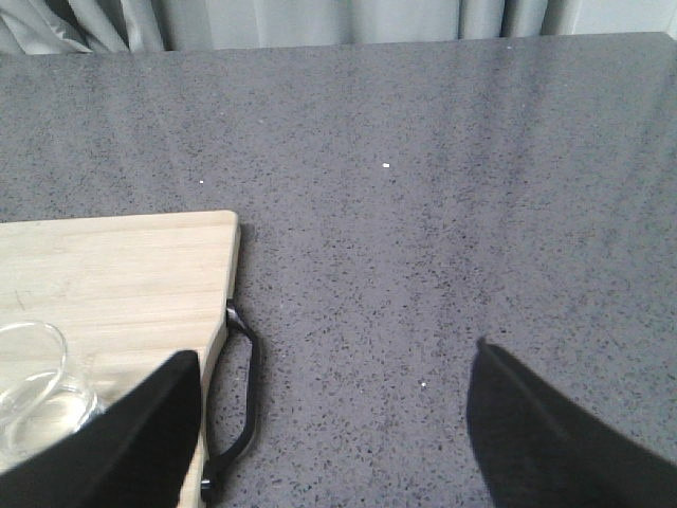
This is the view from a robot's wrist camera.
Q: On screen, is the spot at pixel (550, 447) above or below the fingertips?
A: below
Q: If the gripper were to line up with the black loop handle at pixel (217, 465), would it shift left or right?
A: left
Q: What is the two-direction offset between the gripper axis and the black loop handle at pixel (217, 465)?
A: 5.7 cm to the left / 11.1 cm down
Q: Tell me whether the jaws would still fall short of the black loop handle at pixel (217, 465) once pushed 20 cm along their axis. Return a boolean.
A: false
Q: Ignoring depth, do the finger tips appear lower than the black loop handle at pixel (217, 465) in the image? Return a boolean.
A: false
